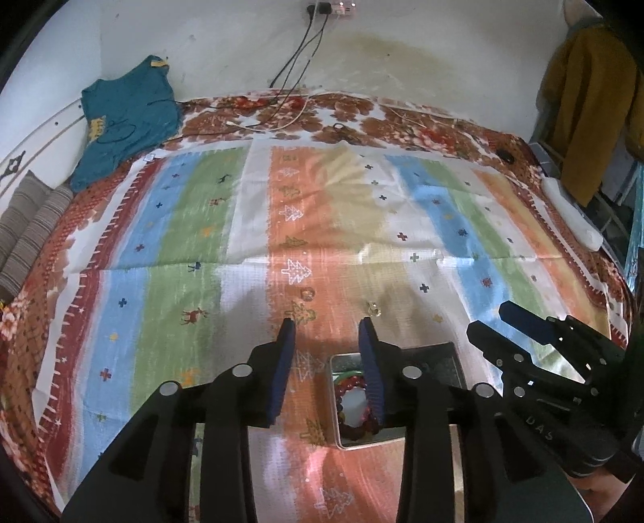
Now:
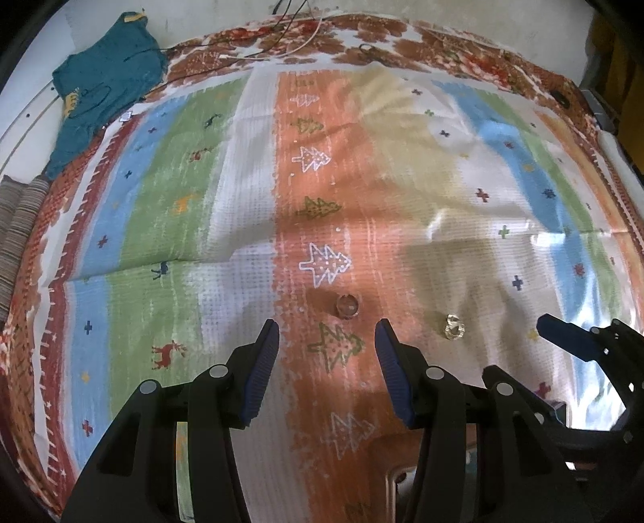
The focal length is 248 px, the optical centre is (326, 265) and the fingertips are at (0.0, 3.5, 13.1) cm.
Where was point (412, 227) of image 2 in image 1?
[349, 254]
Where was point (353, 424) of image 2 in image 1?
[310, 360]
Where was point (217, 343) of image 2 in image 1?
[229, 310]
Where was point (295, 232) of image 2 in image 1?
[280, 252]
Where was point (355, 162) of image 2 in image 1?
[317, 216]
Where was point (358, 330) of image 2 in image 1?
[313, 307]
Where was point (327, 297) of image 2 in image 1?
[296, 289]
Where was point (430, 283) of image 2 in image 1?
[358, 284]
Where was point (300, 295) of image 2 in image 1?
[281, 287]
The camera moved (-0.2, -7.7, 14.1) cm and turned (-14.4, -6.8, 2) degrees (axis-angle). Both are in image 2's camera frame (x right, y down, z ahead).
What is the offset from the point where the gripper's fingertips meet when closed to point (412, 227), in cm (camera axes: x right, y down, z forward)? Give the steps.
Same point in image 1: (349, 254)
Lens distortion: small
Without the rotation = (349, 254) rotated by (14.4, 6.8, -2) degrees = (379, 187)
Shift in y = 187 - 227 = -40 px
Pixels from centre = 187 - 265 = -78 px
Depth = (focal length * move down - pixels from centre * move ahead) / shift = (248 * (-7.7) - (-78) * 14.1) / (-40) = (-1909.6 - (-1099.8)) / (-40) = -809.8 / (-40) = 20.2 cm
Right of the camera: about 7.4 cm
Down from the camera: about -3.2 cm
From the fingertips = (right, down, depth) - fingertips = (7.4, -3.2, 20.2) - (0.0, 3.5, 13.1) = (7.4, -6.7, 7.1) cm
Between the fingers? no
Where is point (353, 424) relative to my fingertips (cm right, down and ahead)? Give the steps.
Same point in image 1: (310, 360)
Lens distortion: too large to triangulate
Depth by eye: about 15.2 cm
Right of the camera: about 2.0 cm
Down from the camera: about 11.5 cm
From the fingertips = (right, down, depth) - fingertips = (2.0, 11.5, 15.2) - (0.0, 3.5, 13.1) = (2.0, 8.0, 2.1) cm
Between the fingers? no
